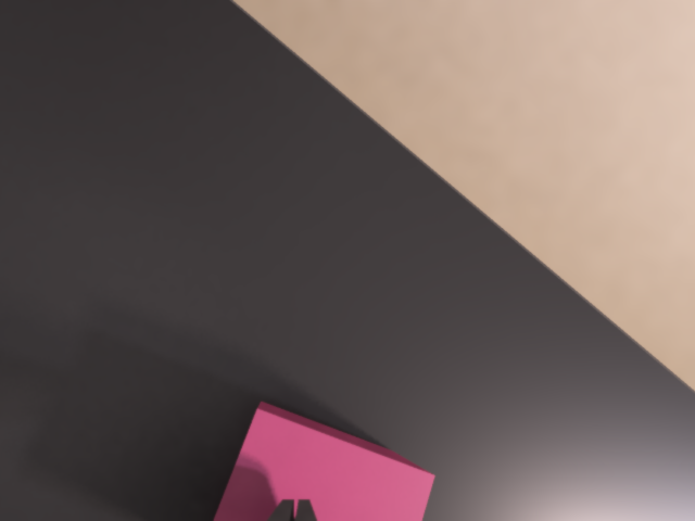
Find the difference in distance from the camera, the surface at (436, 56) versus the surface at (526, 277). No need to be exact.
Answer:
10 inches.
What depth does the camera see the surface at (61, 122) at? No need to be exact.
Answer:
7 inches.
Say the depth of the block at (320, 473). No need to be exact.
Answer:
5 inches.
Need depth of the surface at (498, 434) from the camera. No need to be exact.
Answer:
7 inches.
The surface at (534, 286) and the surface at (83, 440): which of them is farther from the lens?
Answer:
The surface at (534, 286).
Range to the surface at (381, 30)? No need to be exact.
Answer:
18 inches.
